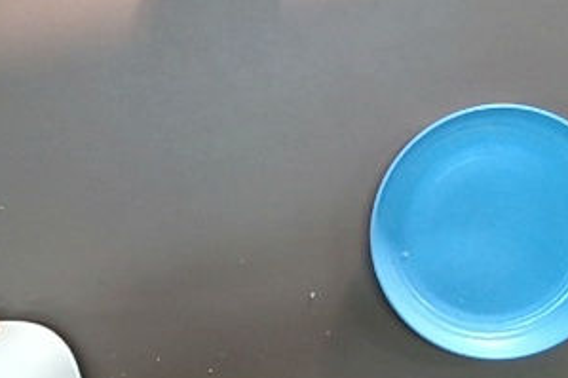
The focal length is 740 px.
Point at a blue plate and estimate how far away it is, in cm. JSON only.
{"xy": [500, 217], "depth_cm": 57.9}
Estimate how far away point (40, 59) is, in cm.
57.8
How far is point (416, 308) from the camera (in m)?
0.576
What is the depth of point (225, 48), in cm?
57.7
